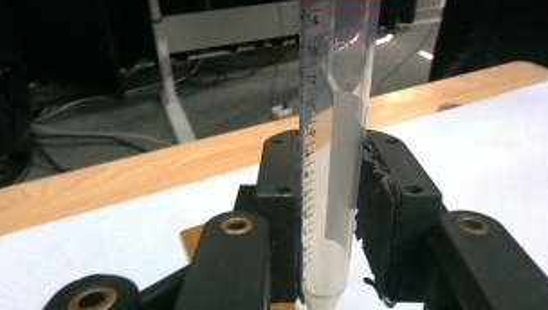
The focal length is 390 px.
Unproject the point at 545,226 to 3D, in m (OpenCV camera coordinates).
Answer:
(0.229, 0.060, 0.316)

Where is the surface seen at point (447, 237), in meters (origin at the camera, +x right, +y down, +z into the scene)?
(0.031, 0.014, 0.067)

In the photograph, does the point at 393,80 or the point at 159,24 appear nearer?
the point at 159,24

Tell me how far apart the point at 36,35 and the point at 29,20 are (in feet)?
0.19

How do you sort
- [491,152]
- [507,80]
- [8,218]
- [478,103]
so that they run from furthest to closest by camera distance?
[507,80], [478,103], [491,152], [8,218]

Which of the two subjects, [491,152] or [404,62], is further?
[404,62]

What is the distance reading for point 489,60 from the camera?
4.567 feet

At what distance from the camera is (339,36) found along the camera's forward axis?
0.07 meters

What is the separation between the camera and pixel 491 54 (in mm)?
1373

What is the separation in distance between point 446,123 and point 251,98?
1.44m

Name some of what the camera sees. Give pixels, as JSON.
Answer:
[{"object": "red-capped clear plastic tube", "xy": [332, 128]}]

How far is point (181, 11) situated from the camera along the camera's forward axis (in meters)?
1.82

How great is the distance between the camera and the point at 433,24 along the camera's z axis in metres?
2.66

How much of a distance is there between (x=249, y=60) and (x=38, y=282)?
199.3cm

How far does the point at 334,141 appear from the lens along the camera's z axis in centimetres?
7.8

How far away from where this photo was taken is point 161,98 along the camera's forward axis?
71.18 inches

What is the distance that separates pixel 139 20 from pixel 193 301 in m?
2.15

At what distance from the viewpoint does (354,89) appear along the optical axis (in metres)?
0.07
